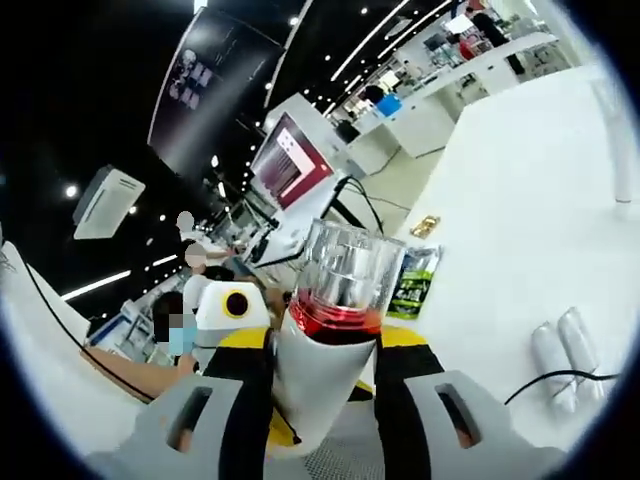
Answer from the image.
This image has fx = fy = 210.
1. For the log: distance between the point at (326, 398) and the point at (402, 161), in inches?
139.5
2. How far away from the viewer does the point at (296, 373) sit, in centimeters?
7.7
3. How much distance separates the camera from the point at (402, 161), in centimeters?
311.2
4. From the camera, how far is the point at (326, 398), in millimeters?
78
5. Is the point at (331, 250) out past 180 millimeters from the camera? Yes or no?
No
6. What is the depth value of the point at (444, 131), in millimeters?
2105
